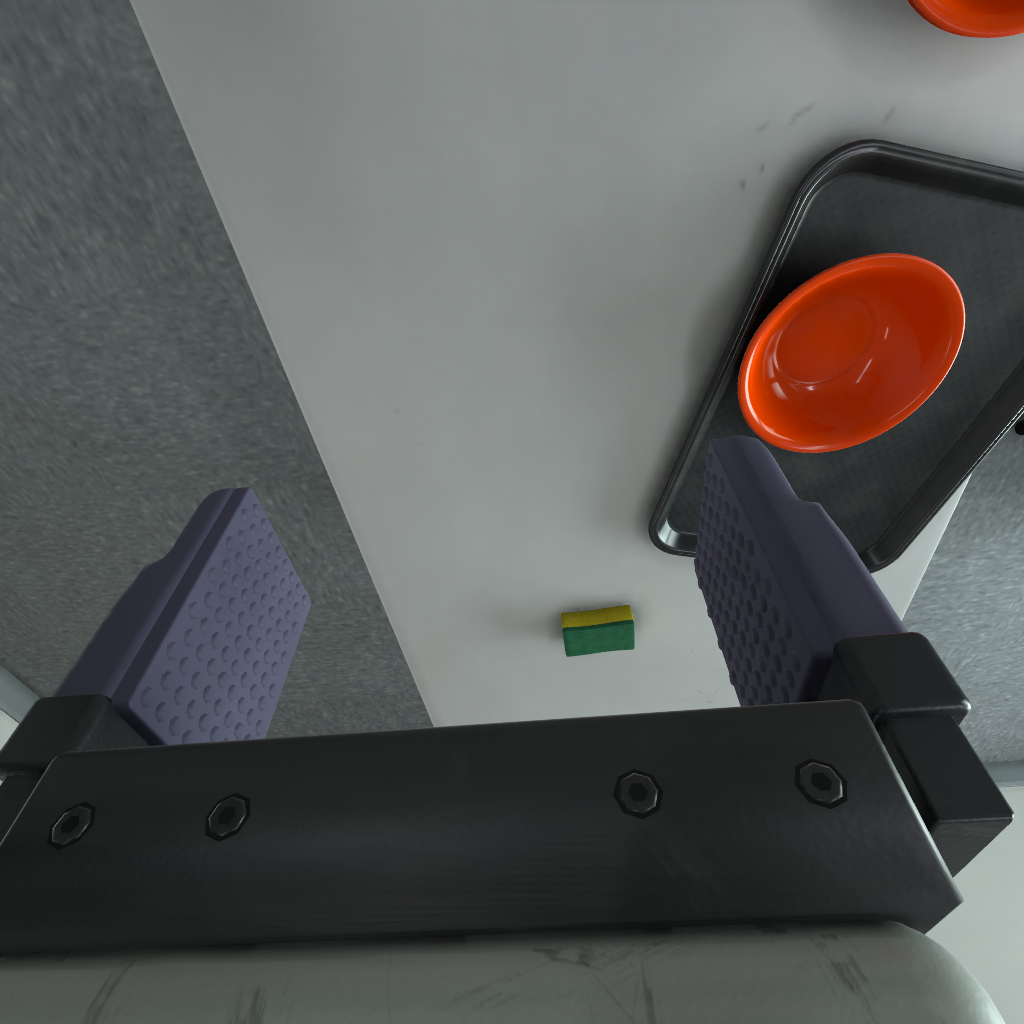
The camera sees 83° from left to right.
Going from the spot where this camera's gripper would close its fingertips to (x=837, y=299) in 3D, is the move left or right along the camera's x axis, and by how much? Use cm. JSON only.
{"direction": "right", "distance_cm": 24.6}

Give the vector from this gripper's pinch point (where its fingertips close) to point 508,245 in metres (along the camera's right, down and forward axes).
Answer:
(0.003, -0.192, 0.276)

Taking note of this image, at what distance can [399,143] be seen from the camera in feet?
1.204

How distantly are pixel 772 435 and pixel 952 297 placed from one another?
14.0 centimetres

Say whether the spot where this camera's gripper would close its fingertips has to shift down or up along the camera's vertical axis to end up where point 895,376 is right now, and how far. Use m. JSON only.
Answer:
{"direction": "up", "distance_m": 0.109}

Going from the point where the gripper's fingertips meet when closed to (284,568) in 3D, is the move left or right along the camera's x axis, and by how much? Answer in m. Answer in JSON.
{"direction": "left", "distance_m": 0.047}

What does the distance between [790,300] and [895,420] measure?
0.476 feet

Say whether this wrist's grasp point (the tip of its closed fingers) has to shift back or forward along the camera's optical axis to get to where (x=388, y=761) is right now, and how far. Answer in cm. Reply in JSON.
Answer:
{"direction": "back", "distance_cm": 6.7}

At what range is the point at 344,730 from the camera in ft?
7.445

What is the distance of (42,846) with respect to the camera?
61 mm

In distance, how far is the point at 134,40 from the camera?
2.992 ft

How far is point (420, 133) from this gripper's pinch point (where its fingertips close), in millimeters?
340

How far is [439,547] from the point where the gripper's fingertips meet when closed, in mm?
472

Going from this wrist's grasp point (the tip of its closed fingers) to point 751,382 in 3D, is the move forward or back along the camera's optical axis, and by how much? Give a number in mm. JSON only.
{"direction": "forward", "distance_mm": 307}

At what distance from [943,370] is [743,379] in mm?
144

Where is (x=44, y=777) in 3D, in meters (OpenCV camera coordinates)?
(-0.055, 0.031, 0.068)

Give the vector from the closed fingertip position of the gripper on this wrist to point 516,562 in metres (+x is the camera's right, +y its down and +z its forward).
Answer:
(0.010, 0.049, 0.481)

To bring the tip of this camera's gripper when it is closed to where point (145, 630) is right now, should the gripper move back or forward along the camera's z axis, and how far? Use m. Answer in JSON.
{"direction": "back", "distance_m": 0.038}

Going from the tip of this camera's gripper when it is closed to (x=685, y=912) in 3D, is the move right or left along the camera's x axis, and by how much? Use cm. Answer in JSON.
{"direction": "right", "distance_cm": 2.1}

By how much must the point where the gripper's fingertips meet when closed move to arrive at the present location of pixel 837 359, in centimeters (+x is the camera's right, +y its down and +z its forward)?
(26.3, -12.5, 32.6)
